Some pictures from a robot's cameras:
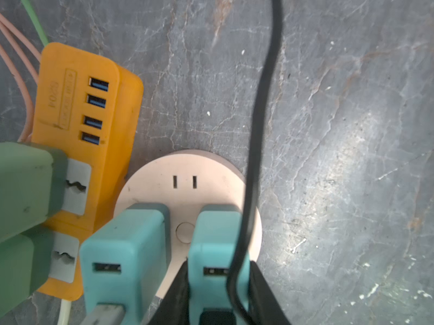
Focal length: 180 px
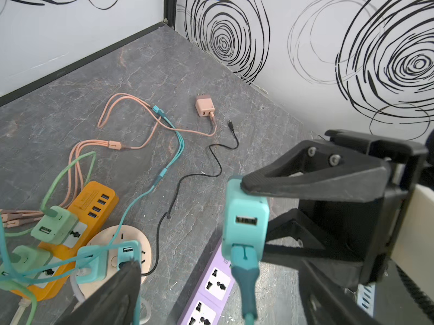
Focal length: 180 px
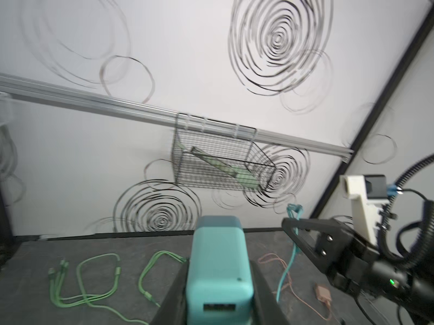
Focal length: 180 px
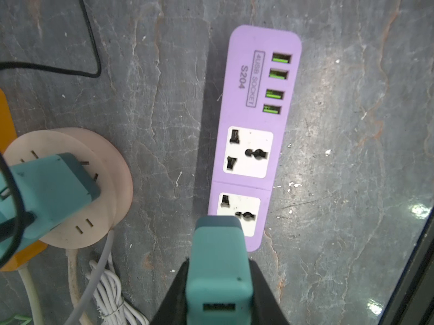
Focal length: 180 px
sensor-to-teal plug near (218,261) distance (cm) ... 7
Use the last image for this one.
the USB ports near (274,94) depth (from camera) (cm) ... 13
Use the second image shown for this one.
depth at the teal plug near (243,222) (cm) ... 11
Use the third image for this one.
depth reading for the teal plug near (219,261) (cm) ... 7
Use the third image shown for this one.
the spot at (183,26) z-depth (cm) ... 46
